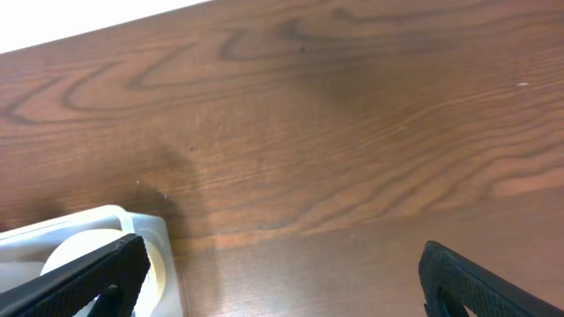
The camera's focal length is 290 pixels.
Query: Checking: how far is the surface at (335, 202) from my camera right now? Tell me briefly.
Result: Estimated at 344 mm.
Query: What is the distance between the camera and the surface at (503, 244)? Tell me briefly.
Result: Maybe 314 mm.
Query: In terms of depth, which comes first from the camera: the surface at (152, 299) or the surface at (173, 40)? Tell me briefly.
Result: The surface at (152, 299), I think.
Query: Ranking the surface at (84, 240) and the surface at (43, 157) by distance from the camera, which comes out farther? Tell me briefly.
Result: The surface at (43, 157), by depth.
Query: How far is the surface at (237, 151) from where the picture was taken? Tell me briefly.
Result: Somewhere near 370 mm.
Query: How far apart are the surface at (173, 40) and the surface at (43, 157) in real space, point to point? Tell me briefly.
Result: About 246 mm apart.
